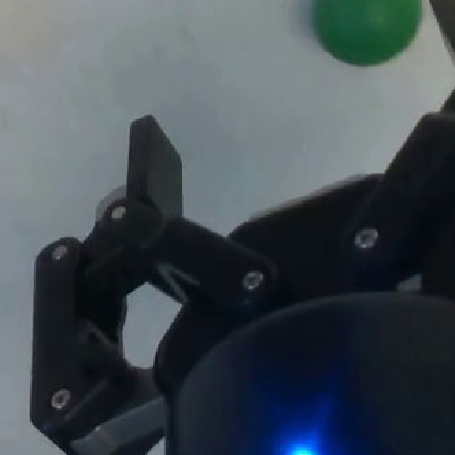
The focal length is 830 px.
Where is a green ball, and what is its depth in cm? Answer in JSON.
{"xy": [370, 0], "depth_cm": 31.3}
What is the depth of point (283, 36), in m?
0.36
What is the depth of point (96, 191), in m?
0.43
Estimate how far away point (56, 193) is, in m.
0.43
